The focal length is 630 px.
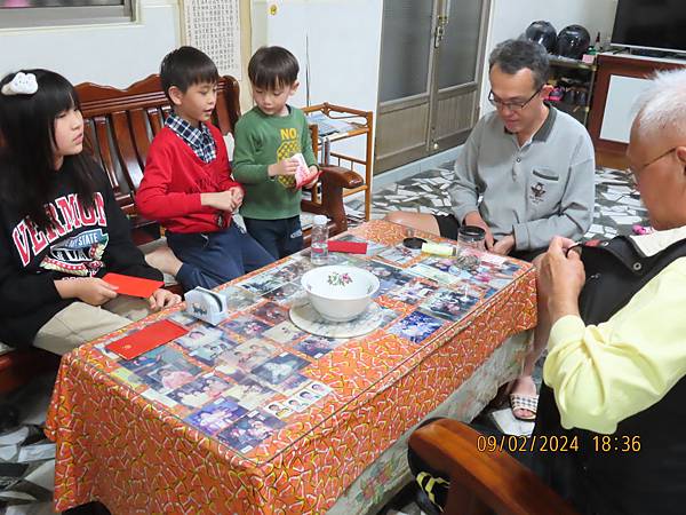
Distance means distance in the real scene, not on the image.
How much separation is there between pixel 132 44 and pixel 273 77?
0.79 meters

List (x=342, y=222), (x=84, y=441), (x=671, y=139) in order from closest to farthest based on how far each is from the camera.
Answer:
(x=671, y=139)
(x=84, y=441)
(x=342, y=222)

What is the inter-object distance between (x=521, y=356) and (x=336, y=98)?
7.49 feet

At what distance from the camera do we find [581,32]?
5152 millimetres

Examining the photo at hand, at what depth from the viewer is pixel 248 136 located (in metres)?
2.35

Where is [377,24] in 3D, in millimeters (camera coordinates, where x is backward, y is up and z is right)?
(-3992, 1475, 221)

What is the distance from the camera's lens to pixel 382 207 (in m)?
4.19

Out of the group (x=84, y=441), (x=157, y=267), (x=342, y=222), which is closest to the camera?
(x=84, y=441)

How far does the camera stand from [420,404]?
1.47 meters

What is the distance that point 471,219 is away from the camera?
7.95 feet

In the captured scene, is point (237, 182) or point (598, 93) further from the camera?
point (598, 93)

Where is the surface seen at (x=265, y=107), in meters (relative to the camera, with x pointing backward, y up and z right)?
(-2.32, 0.55, -0.28)

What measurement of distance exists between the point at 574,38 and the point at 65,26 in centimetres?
410

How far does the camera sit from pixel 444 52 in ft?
16.0

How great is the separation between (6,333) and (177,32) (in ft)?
5.20

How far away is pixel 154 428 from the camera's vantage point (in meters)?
1.19

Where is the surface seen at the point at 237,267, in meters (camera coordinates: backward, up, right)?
(-2.27, -0.03, -0.38)

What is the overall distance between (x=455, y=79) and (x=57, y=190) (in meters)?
3.98

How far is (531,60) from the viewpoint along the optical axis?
2.15 metres

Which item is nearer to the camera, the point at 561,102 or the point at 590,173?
the point at 590,173

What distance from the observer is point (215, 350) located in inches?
54.8

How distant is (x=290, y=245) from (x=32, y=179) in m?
1.04

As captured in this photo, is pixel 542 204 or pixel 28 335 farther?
pixel 542 204
